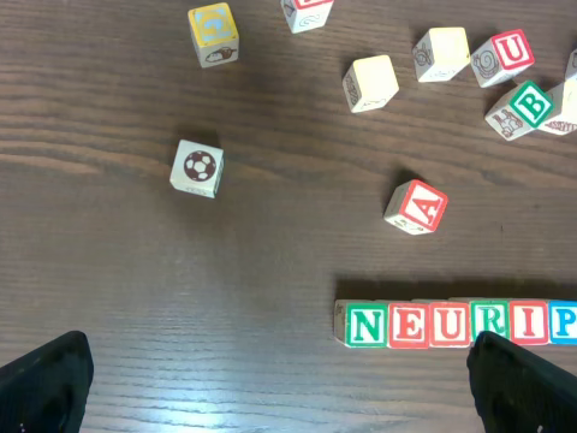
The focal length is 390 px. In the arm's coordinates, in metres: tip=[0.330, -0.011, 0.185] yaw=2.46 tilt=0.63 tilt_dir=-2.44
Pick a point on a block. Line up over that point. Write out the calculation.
Block: at (440, 49)
Where the gripper would land: (239, 306)
Error right in the image ≈ 0.146 m
Error up in the image ≈ 0.195 m
Image right, in the arm's axes = (cos(yaw), sin(yaw)) = (cos(2.46), sin(2.46)) = (-0.777, 0.630)
Image up, in the arm's axes = (-sin(yaw), cos(yaw)) = (-0.630, -0.777)
Move = error right × image right + error up × image up = 0.146 × (-0.777, 0.630) + 0.195 × (-0.630, -0.777) = (-0.236, -0.060) m
New position = tip + move = (0.330, -0.011) + (-0.236, -0.060) = (0.094, -0.071) m
Length of the move = √((-0.236)² + (-0.060)²) = 0.244 m
Lined up before the move (within 0.02 m)? 0.244 ≥ 0.02, so no
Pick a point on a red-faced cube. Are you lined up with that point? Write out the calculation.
Red-faced cube: at (414, 212)
Where the gripper would land: (239, 306)
Error right in the image ≈ 0.120 m
Error up in the image ≈ 0.068 m
Image right, in the arm's axes = (cos(yaw), sin(yaw)) = (cos(2.46), sin(2.46)) = (-0.777, 0.630)
Image up, in the arm's axes = (-sin(yaw), cos(yaw)) = (-0.630, -0.777)
Move = error right × image right + error up × image up = 0.120 × (-0.777, 0.630) + 0.068 × (-0.630, -0.777) = (-0.136, 0.023) m
New position = tip + move = (0.330, -0.011) + (-0.136, 0.023) = (0.194, 0.012) m
Length of the move = √((-0.136)² + 0.023²) = 0.138 m
Lined up (within 0.02 m)? 0.138 ≥ 0.02, so no
